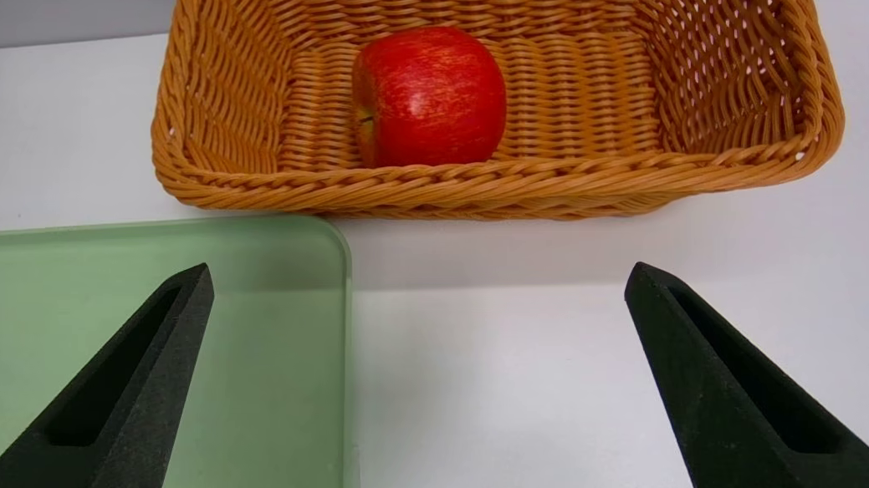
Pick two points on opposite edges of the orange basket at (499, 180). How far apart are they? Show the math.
Real span ≈ 29.6 cm
Edge pixels: (155, 110), (843, 110)
Span in pixels = 843 - 155 = 688 px
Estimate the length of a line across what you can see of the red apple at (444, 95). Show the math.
Real span ≈ 7.5 cm
Edge pixels: (353, 98), (505, 94)
Span in pixels = √((505 - 353)² + (98 - 94)²) = 152 px
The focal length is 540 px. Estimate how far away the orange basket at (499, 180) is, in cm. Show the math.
Depth = focal length × real span / span in pixels = 540 × 29.6 / 688 = 23.2 cm
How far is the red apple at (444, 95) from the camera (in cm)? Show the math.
Depth = focal length × real span / span in pixels = 540 × 7.5 / 152 = 26.6 cm
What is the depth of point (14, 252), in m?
0.343
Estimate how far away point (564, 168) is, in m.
0.224
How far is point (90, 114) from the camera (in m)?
0.378
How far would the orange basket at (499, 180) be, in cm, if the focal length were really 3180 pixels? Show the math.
Depth = focal length × real span / span in pixels = 3180 × 29.6 / 688 = 136.8 cm
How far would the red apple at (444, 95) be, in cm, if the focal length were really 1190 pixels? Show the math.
Depth = focal length × real span / span in pixels = 1190 × 7.5 / 152 = 58.7 cm
